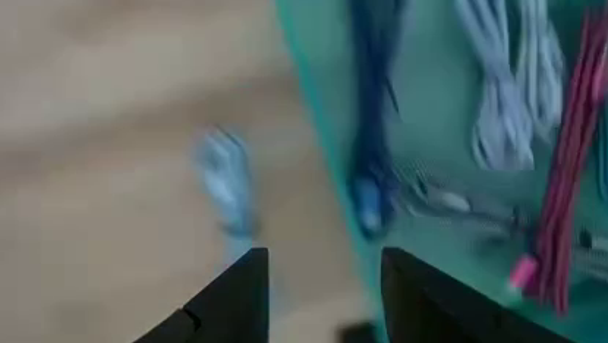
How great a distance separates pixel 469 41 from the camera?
26.9cm

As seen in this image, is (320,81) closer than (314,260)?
Yes

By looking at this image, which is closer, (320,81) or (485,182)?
(320,81)

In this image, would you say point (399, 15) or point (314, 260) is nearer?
point (399, 15)

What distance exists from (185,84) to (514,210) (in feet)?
0.702

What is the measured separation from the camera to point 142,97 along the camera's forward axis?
24.6cm

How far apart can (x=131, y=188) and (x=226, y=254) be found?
0.067m

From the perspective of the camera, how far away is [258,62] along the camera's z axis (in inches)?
9.92

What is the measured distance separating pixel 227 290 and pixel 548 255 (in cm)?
27.4

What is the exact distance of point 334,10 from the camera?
251mm

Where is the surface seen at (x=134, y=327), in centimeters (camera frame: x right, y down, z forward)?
(-10.4, 9.5, 28.1)

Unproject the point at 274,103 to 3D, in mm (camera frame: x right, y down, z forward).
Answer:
(-16, -37, 259)

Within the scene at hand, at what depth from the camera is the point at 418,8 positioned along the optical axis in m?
0.259

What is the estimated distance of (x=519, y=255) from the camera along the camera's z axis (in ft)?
1.003

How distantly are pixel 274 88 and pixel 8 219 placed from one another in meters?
0.163

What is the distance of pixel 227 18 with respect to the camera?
0.243m

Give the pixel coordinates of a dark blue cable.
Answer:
[372, 74]

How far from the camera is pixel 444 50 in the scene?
268 mm

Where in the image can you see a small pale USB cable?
[229,183]
